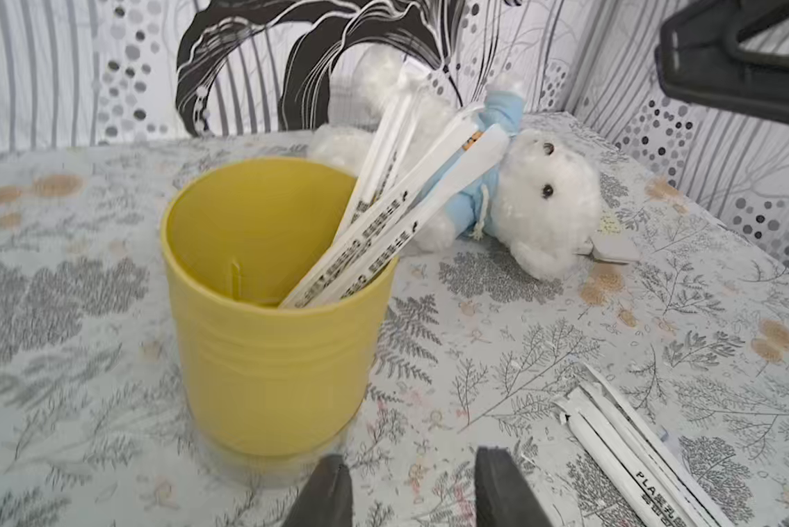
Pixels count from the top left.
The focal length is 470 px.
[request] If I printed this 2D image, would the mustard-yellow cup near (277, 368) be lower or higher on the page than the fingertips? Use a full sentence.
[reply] In the 2D image, the mustard-yellow cup near (277, 368) appears higher than the fingertips.
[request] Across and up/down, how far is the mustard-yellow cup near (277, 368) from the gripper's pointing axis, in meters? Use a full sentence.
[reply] To line the gripper up with the mustard-yellow cup near (277, 368) in its own frame, it should move 0.059 metres left and 0.069 metres down.
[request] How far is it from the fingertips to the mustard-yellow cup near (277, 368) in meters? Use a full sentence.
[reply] From the fingertips, the distance to the mustard-yellow cup near (277, 368) comes to 0.131 metres.
